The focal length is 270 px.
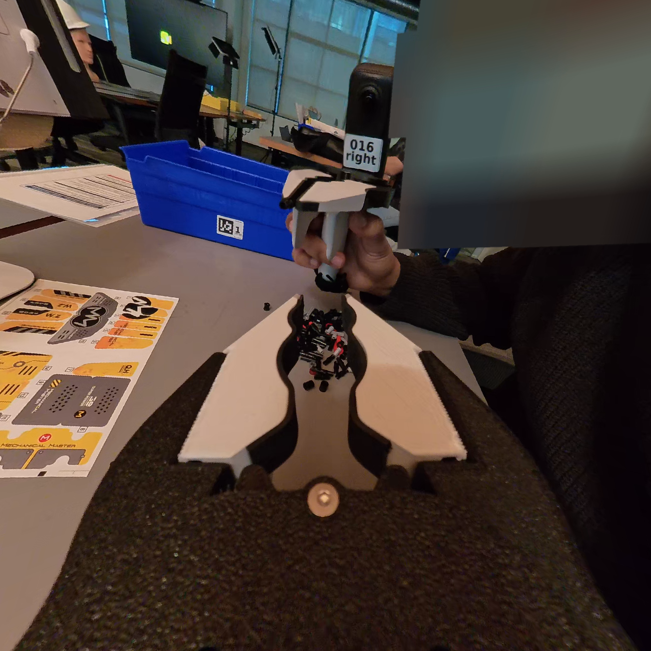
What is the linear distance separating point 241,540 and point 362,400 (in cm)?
4.2

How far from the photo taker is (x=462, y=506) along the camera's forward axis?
0.05 m

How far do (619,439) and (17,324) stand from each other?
465 millimetres

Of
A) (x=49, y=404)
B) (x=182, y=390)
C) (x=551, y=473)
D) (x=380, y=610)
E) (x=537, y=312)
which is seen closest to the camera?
(x=380, y=610)

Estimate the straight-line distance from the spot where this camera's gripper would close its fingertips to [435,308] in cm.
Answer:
28.0

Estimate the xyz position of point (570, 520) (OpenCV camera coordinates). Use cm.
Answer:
(18.2, 14.5, 20.3)

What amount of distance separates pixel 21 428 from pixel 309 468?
18.4 centimetres

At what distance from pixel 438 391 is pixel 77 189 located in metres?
0.64

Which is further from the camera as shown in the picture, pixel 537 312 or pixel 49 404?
pixel 537 312

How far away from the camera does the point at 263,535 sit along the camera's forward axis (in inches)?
1.85

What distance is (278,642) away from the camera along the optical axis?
0.04 metres

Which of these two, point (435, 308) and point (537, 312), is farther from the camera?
point (435, 308)

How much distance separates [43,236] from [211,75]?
17.468ft

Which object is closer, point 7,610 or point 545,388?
point 7,610

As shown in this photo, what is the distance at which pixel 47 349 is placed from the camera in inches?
8.56

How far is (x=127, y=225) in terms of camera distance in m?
0.41

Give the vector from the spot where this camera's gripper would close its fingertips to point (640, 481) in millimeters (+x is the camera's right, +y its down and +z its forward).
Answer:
(199, 113, 20)

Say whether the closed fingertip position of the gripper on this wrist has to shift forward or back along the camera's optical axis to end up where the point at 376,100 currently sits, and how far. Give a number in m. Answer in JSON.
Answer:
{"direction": "forward", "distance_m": 0.086}

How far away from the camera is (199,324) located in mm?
286

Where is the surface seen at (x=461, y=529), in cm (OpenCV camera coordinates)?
(2.4, 3.6, 4.8)

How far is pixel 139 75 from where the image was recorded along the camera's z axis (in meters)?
4.36

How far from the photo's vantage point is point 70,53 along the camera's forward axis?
9.80 inches

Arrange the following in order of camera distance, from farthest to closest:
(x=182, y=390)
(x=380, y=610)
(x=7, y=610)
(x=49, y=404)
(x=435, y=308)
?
(x=435, y=308) → (x=49, y=404) → (x=7, y=610) → (x=182, y=390) → (x=380, y=610)

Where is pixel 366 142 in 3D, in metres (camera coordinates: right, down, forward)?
(0.040, -0.178, 0.266)

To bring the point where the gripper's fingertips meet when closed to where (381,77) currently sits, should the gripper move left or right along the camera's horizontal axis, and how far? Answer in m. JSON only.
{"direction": "right", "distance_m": 0.047}

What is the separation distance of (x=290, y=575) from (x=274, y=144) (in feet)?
5.86

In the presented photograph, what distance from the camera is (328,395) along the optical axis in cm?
25.5
